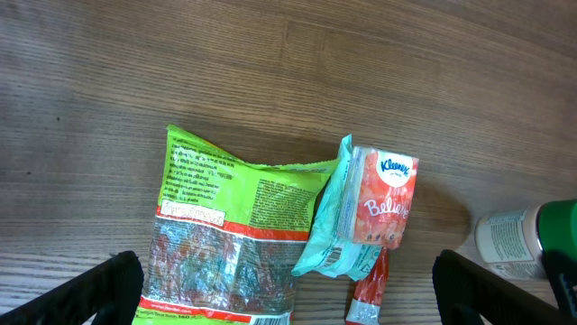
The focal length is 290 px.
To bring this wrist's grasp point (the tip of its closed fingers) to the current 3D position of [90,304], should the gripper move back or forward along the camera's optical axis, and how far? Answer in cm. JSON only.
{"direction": "back", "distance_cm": 2.4}

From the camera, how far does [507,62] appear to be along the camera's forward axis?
33.5 centimetres

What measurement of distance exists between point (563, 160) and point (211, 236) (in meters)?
0.43

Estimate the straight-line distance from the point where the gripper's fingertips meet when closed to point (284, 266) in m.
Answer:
0.16

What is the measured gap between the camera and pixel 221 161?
0.23 m

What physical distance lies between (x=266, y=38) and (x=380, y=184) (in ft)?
0.53

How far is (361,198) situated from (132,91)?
0.20 metres

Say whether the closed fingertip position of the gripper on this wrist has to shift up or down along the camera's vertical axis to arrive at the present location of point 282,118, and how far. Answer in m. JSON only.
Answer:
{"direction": "up", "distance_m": 0.074}

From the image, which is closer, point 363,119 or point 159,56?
point 159,56

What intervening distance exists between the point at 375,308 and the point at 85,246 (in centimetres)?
26.3

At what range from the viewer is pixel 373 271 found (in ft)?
0.93

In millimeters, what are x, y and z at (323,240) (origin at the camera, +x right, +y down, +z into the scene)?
(28, 64, 242)

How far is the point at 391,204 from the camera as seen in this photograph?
0.22 meters

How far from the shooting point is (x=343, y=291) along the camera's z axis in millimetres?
293

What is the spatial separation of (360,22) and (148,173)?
23.9 centimetres

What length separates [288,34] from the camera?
26.5 centimetres

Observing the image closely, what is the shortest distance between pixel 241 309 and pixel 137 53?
0.731ft

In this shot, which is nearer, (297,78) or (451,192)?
(297,78)

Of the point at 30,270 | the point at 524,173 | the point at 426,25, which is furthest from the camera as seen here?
the point at 524,173

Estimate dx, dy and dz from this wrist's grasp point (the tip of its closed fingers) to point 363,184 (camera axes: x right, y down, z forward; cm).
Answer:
(5.6, -1.8, 12.3)

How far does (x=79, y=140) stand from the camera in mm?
224

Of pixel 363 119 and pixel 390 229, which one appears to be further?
pixel 363 119

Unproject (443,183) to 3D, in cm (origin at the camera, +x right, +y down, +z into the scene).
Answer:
(16.8, 2.2, 31.8)

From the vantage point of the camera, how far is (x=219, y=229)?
23.1 cm

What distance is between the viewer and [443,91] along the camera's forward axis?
313 mm

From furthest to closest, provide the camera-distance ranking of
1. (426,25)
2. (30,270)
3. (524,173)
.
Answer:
(524,173), (426,25), (30,270)

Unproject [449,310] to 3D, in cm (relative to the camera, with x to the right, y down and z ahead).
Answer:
(4.8, 4.4, 8.7)
